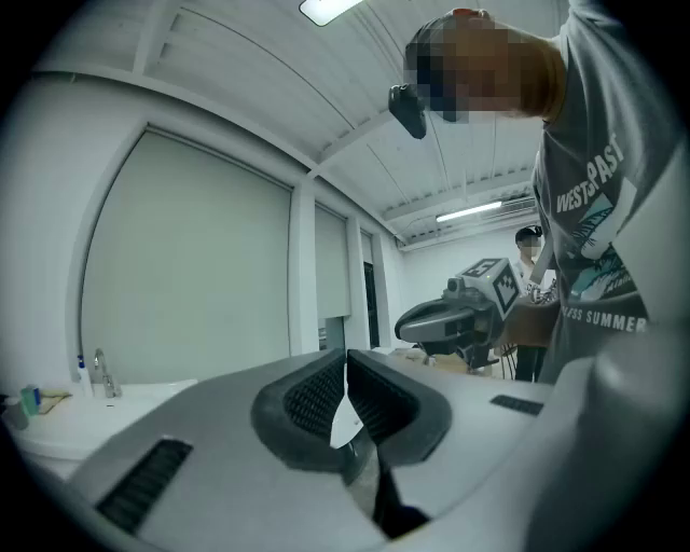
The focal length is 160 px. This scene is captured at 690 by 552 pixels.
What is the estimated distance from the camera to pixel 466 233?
3.066 meters

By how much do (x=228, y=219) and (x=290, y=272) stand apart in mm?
702

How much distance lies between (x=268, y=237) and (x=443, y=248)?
3.714 meters

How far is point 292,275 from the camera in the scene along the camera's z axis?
1455 mm

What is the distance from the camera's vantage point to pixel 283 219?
1.539 m

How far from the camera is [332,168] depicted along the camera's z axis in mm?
1783

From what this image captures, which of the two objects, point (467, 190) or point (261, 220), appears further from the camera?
point (467, 190)

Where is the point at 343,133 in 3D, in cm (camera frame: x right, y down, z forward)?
(-1.7, -142.2, 133.9)

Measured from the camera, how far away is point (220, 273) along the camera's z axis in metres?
1.006

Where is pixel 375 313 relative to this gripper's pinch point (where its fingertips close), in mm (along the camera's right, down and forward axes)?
(539, 647, 2724)

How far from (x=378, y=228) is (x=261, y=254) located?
229.2 centimetres

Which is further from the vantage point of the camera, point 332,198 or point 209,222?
point 332,198

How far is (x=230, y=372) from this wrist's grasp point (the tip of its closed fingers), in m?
1.314

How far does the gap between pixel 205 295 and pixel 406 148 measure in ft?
7.782

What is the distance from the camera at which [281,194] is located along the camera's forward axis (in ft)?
5.129

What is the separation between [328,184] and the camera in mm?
1918

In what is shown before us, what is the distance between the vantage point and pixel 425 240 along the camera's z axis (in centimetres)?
350.8

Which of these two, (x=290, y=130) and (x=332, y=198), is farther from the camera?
(x=332, y=198)

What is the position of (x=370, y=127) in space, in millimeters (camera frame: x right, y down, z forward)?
(234, -1359, 1201)

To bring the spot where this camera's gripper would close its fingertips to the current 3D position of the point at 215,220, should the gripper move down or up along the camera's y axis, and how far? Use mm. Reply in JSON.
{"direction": "up", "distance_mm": 458}

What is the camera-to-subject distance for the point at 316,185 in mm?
1749

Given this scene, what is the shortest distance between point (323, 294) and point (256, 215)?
3.583ft

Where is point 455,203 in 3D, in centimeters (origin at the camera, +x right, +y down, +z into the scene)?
(186.5, -119.9, 231.8)

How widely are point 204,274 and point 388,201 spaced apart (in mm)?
2661

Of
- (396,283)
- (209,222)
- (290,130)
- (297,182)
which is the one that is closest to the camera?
(209,222)

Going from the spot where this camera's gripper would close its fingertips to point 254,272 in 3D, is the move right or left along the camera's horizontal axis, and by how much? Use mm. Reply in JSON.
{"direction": "left", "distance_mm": 741}

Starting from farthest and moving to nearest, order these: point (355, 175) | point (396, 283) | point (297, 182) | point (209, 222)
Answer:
1. point (396, 283)
2. point (355, 175)
3. point (297, 182)
4. point (209, 222)
